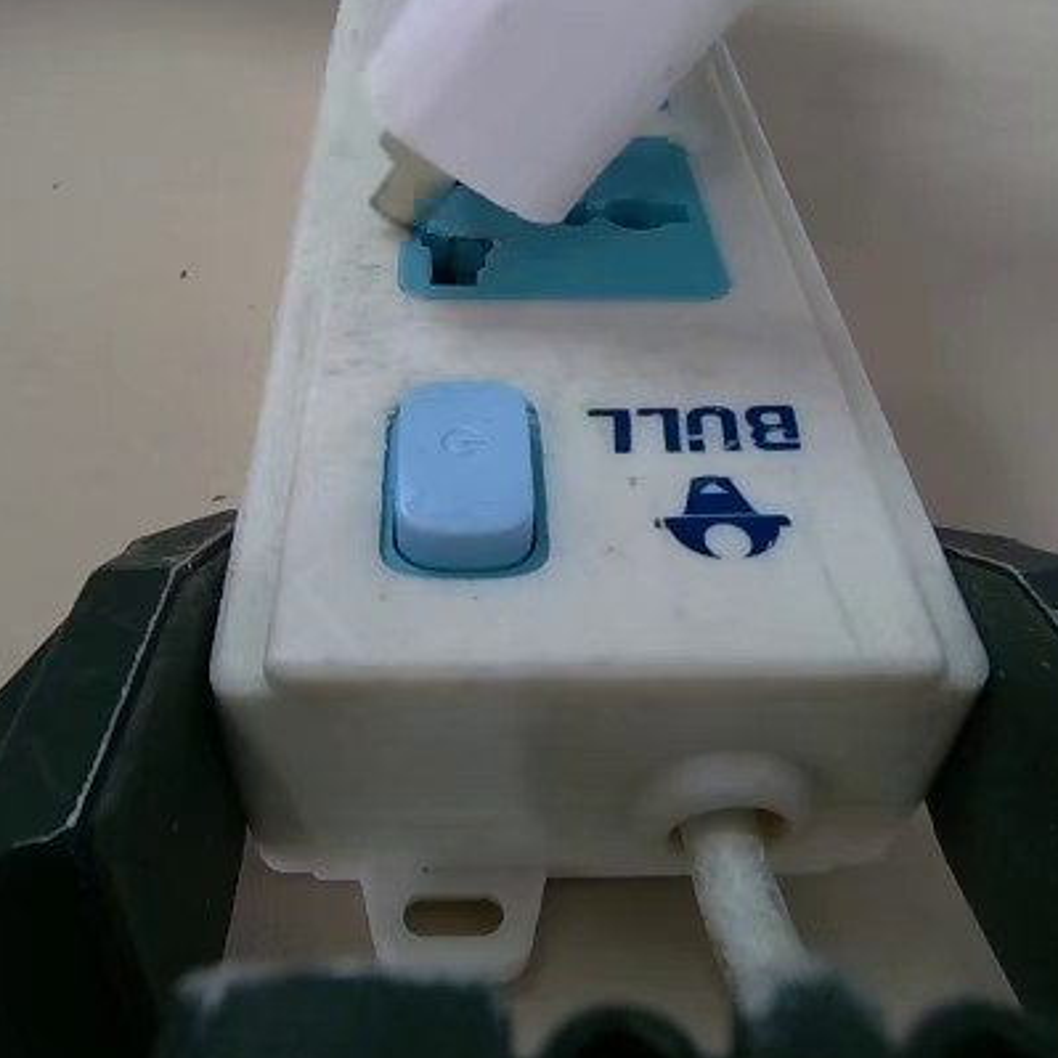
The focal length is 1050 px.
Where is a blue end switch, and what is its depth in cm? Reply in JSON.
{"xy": [460, 483], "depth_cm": 7.8}
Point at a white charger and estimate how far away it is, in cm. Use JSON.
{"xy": [579, 3], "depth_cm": 7.5}
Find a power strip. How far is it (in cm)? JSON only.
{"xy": [711, 587], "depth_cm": 7.6}
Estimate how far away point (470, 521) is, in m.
0.076
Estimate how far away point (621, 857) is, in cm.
8.5
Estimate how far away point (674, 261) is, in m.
0.104
